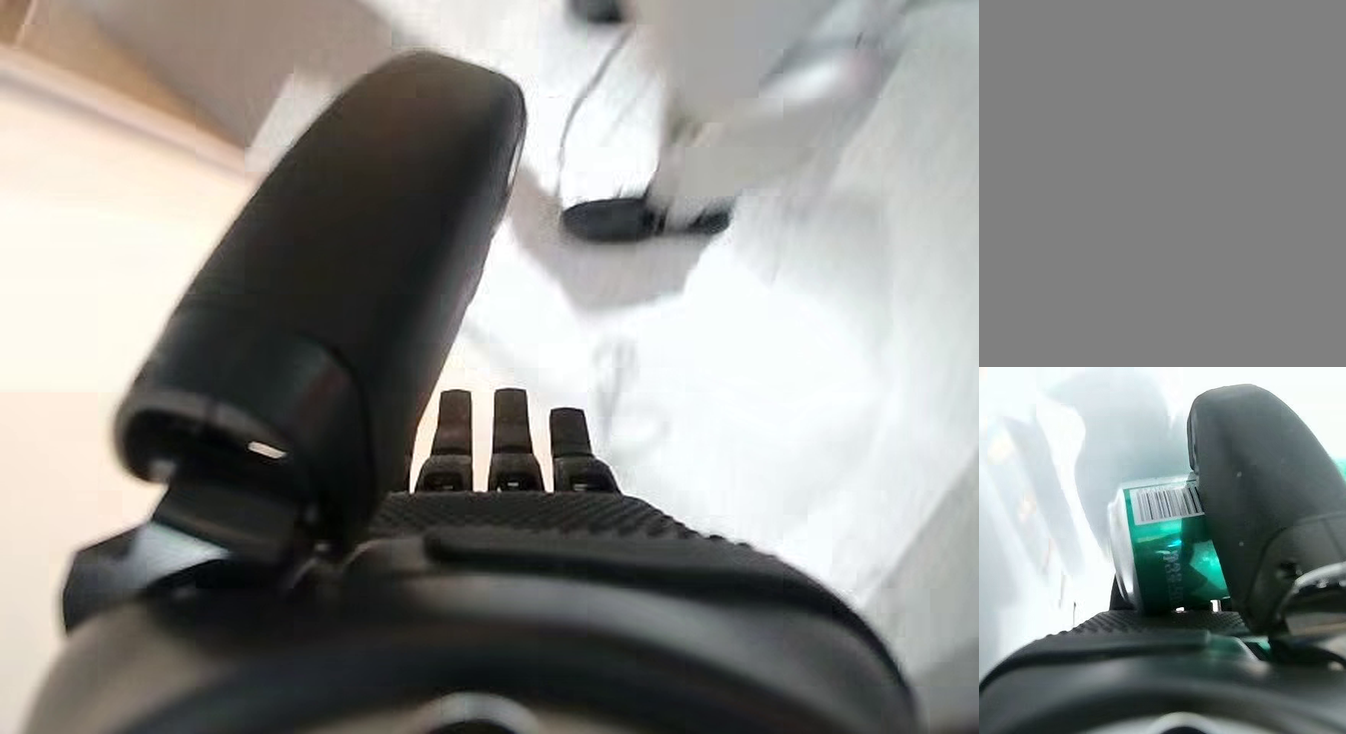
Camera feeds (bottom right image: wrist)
what depth is the green can seen at (1169, 574) at
(in millimetres) approx. 77 millimetres
Camera distance of the point at (1208, 563) (millimetres)? approx. 76 millimetres
For this image, is the point at (1135, 548) less than 100 millimetres away from the camera? yes
So how far away from us is the point at (1134, 536) in this picture (millimetres)? approx. 74 millimetres
The point at (1133, 538) is how far from the camera (millimetres)? approx. 74 millimetres
